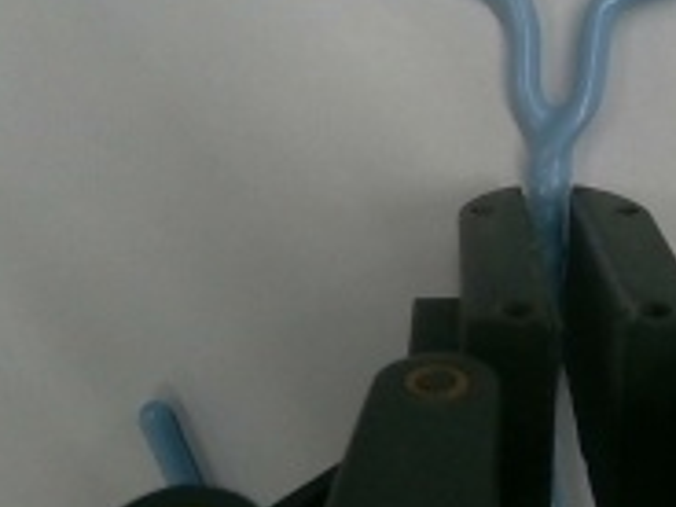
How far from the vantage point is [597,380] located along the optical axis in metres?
0.073

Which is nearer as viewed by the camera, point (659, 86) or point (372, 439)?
point (372, 439)

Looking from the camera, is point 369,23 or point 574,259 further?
point 369,23

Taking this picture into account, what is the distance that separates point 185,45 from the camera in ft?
0.384

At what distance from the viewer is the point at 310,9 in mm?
113

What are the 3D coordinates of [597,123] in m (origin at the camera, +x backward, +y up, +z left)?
(-0.105, 0.018, -0.036)

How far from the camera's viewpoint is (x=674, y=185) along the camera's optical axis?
0.339 ft

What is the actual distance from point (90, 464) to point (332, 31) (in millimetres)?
72

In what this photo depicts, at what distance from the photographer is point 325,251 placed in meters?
0.115

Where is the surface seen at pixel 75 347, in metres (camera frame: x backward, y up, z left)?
(-0.124, -0.013, 0.037)

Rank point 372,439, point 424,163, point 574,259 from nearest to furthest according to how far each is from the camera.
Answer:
point 372,439 → point 574,259 → point 424,163

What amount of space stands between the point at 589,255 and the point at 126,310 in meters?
0.070

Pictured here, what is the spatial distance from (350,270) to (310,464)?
1.13 inches

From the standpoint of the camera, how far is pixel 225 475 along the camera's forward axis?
0.394 ft

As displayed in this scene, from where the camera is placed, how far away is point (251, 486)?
0.120 m

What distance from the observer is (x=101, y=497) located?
125 mm

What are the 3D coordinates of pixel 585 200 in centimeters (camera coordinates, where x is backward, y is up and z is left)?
(-9.2, 0.6, -3.0)

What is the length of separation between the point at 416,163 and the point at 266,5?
0.031 m

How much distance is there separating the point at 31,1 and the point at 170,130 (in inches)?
1.08

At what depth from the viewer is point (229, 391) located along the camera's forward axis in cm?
11.9

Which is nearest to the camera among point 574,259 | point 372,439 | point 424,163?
point 372,439

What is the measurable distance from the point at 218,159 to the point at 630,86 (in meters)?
0.058
